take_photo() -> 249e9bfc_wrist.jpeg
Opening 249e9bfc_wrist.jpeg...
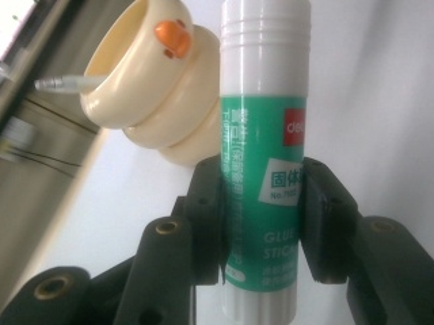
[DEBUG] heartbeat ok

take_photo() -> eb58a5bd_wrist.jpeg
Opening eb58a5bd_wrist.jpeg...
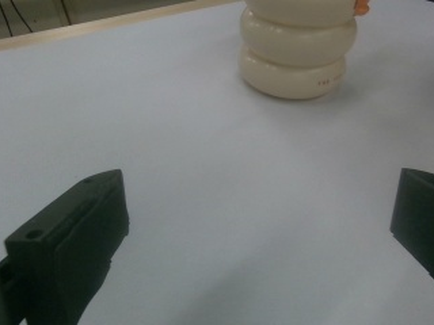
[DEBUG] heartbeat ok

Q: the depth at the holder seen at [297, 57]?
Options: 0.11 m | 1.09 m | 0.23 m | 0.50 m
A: 0.23 m
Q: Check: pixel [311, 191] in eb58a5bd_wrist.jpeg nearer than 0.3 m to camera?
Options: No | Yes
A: Yes
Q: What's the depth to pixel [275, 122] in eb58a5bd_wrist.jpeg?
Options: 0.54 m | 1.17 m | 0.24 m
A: 0.24 m
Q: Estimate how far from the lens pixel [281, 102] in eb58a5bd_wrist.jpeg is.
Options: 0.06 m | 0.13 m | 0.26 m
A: 0.26 m
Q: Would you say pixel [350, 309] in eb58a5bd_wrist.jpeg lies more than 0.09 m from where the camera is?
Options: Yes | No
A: Yes
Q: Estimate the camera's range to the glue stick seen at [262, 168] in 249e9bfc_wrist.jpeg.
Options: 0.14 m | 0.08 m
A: 0.08 m
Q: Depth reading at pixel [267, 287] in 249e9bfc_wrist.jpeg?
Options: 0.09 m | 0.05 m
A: 0.09 m
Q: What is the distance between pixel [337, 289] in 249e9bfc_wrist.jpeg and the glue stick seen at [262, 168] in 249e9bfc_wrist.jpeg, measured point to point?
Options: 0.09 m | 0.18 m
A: 0.09 m
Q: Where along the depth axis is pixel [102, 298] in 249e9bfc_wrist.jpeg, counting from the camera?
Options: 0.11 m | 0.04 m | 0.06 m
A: 0.06 m
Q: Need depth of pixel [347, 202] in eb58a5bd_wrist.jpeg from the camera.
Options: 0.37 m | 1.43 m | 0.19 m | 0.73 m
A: 0.19 m
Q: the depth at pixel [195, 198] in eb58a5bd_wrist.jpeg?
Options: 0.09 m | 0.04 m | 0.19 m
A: 0.19 m
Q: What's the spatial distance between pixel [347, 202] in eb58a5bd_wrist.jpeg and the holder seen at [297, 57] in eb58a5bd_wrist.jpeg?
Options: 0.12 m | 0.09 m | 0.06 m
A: 0.12 m
